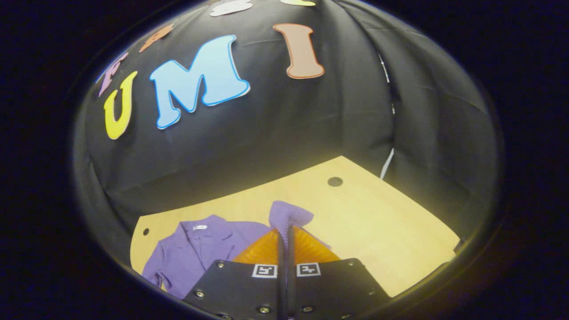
range to the purple collared shirt at column 195, row 253 = 25.8cm
3D distance between the point at column 320, row 177 and the light wooden table at column 377, row 222 = 26.9cm
the point at column 235, row 94 distance to camera = 36.5cm
the light wooden table at column 377, row 222 distance to camera = 27.6cm
how much farther the point at column 320, row 177 is than the point at column 235, row 82 = 14.8cm
viewer distance to the point at column 286, row 177 = 53.7cm
viewer distance to the point at column 381, row 126 = 48.8cm
est. distance the purple collared shirt at column 195, row 253 to the point at column 315, row 151 = 57.6cm
